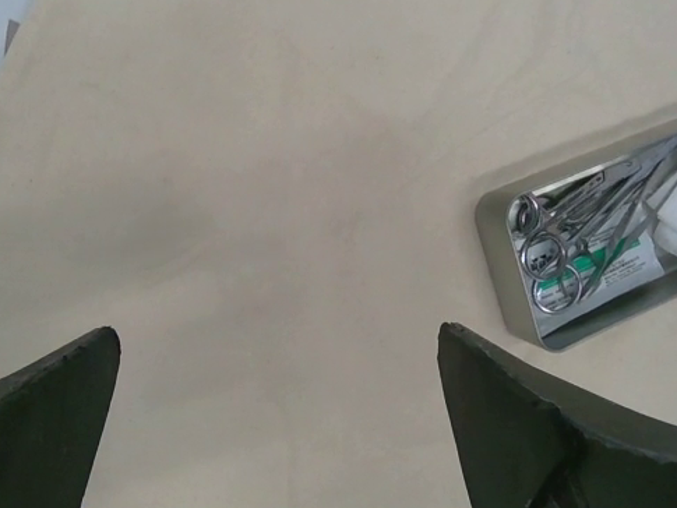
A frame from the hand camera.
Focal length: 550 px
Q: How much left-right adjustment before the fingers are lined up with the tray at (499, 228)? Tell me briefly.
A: 107 millimeters right, approximately.
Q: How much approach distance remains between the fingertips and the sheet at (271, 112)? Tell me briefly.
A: Estimated 143 millimeters.
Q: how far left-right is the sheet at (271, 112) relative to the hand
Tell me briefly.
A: 9 millimeters left or so.
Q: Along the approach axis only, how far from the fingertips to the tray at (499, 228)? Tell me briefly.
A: Still 112 millimeters.
